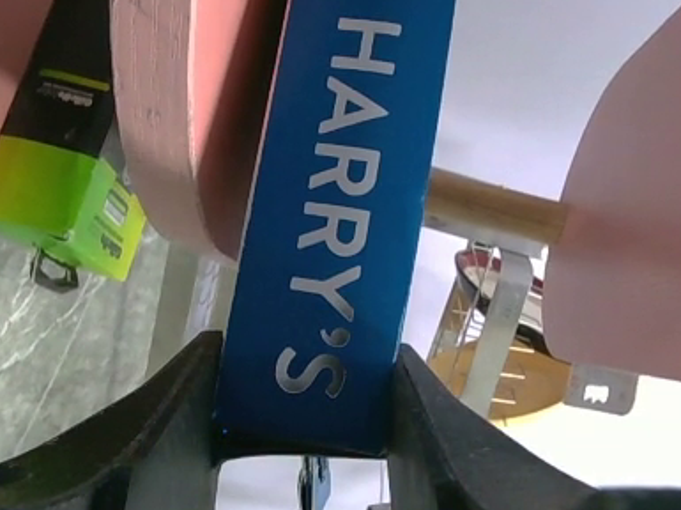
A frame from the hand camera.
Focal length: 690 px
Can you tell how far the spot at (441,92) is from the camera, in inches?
roughly 5.4 in
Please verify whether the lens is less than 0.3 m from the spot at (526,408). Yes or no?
no
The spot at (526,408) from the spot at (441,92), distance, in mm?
roughly 615 mm
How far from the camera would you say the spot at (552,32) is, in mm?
roughly 600 mm
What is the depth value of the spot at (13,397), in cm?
roughly 50.0 cm
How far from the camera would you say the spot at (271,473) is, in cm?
roughly 97.8 cm
